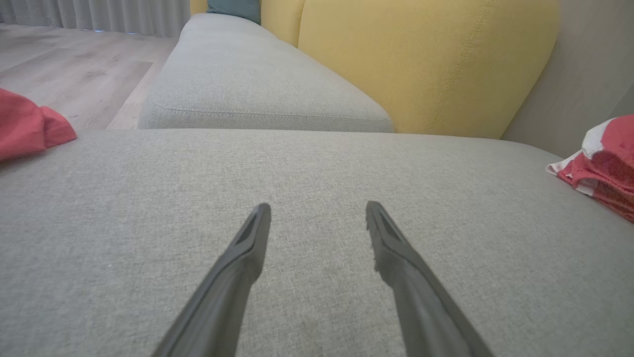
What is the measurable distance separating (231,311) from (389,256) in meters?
0.05

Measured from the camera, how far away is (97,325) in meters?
0.10

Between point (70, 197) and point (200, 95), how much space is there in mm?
340

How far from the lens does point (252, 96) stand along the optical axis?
0.48 metres

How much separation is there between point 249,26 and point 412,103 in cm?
153.9

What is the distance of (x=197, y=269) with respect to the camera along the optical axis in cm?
13.1

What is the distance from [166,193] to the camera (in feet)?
0.57

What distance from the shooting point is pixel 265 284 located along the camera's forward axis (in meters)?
0.13

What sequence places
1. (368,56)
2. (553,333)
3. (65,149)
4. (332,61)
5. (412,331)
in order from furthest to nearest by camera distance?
(332,61) → (368,56) → (65,149) → (553,333) → (412,331)

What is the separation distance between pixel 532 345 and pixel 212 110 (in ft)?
1.61

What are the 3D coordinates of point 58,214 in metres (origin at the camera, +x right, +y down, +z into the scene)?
(-0.162, 0.016, 0.144)

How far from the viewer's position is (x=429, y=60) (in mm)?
547

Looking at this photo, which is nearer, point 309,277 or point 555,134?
point 309,277

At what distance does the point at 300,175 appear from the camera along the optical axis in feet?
0.72

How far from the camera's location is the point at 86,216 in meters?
0.15

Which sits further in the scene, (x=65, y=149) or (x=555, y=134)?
(x=555, y=134)

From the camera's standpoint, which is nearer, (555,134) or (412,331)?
(412,331)

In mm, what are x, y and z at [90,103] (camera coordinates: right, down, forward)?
(-1059, -404, 1082)

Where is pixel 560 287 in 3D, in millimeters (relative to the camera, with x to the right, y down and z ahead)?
(176, 71, 166)

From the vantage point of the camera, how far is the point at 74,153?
0.665 feet

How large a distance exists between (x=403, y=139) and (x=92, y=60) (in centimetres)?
226.0

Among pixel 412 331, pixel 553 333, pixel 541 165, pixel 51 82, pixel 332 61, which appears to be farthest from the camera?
pixel 51 82

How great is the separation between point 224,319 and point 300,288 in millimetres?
74
